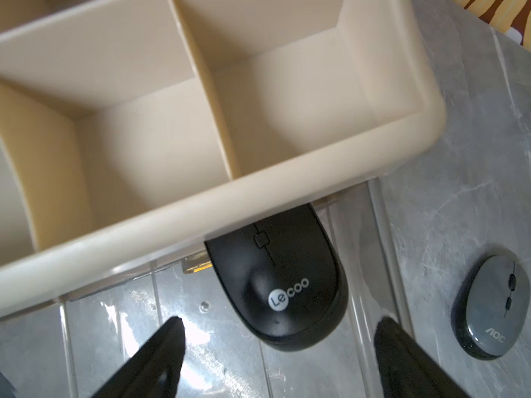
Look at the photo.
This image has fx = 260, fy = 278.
Reading this image like a line of English text, which would you reach first, the black mouse at [282, 286] or the dark grey mouse at [491, 305]?

the black mouse

Gust hitting the dark grey mouse at [491, 305] on its centre-facing side: would it move left or right in the photo?

right

